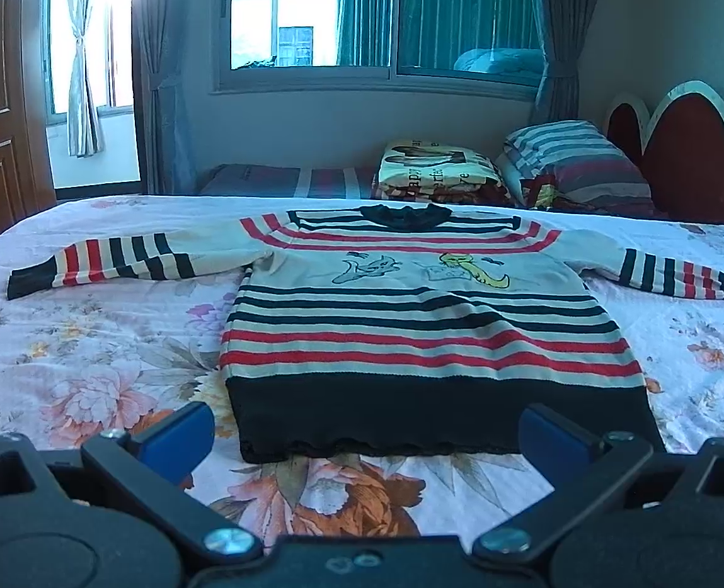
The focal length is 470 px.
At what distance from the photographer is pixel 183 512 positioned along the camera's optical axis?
6.8cm

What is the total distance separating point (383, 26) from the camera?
6.672 ft

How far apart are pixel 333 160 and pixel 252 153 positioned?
0.39m

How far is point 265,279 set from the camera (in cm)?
56.4

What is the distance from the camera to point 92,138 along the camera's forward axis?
3261 mm

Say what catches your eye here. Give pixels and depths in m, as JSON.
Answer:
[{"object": "striped sweater", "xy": [419, 334], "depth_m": 0.474}, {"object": "floral bed", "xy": [35, 359], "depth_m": 0.387}]

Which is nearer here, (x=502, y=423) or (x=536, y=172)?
(x=502, y=423)

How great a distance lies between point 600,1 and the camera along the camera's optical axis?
5.814 feet

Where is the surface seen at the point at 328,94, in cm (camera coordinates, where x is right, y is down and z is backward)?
(-15.7, -92.6, -203.7)

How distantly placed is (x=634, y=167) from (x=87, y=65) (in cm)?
395.0

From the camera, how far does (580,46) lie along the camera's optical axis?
1887mm

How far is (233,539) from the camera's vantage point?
0.06 m

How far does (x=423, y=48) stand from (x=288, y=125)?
776 mm

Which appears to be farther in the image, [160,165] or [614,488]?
[160,165]

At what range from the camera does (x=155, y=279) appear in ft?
1.83

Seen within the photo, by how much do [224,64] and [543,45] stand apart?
1.53 m

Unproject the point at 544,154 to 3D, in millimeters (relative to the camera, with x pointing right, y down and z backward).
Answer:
(725, -558, -1712)

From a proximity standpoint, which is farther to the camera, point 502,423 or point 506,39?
point 506,39
